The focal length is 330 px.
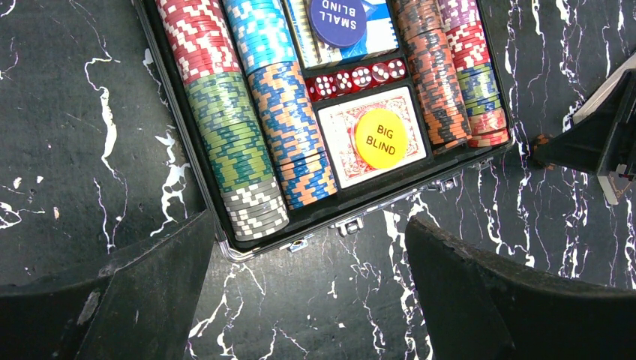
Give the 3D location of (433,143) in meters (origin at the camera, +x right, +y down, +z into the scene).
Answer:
(0.110, -0.036, 0.291)

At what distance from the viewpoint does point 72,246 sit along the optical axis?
0.713 ft

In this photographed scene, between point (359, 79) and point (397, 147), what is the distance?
64mm

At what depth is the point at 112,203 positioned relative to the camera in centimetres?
22.6

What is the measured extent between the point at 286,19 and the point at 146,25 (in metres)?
0.097

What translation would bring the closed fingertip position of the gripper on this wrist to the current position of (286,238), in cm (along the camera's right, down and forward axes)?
(-1.6, 2.1, 7.9)

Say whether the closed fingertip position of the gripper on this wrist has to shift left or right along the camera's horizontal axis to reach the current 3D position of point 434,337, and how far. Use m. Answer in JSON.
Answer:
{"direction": "right", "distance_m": 0.046}

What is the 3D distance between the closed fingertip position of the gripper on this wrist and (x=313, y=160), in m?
0.086

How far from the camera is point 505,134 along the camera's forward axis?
0.299 meters

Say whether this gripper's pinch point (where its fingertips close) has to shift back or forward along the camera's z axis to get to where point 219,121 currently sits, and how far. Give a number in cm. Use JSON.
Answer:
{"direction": "forward", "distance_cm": 5.7}

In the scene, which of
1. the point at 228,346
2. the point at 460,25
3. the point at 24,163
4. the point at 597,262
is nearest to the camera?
the point at 24,163

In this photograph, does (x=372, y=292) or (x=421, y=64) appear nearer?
(x=421, y=64)

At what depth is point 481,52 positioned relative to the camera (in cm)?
28.7

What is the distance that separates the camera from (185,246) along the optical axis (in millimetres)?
118

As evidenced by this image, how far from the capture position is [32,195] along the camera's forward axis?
0.209 meters

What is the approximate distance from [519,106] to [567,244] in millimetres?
194

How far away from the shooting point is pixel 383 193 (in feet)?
0.868

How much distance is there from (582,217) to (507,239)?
0.470 ft

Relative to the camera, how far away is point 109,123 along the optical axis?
225 millimetres

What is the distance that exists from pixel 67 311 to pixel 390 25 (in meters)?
0.289

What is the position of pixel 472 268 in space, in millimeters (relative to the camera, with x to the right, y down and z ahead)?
(43, 23, 87)

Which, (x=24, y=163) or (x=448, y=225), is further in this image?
(x=448, y=225)

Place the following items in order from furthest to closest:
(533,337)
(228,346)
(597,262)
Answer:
(597,262) → (228,346) → (533,337)

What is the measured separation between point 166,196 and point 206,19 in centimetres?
12.6

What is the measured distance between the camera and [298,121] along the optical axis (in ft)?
0.737

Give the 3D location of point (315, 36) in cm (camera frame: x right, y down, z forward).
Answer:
(0.2, -11.1, 24.5)
